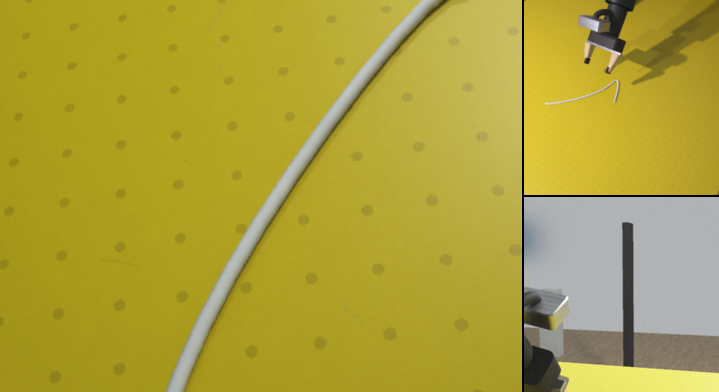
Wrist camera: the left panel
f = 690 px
[INFO] pixel x=384, y=358 camera range: 15.5 centimetres
[INFO] pixel x=138, y=280 camera distance: 17.4 centimetres
[INFO] distance camera to pixel x=80, y=214: 18.6 centimetres
[INFO] measured distance pixel x=309, y=45 to pixel x=126, y=193: 6.8 centimetres
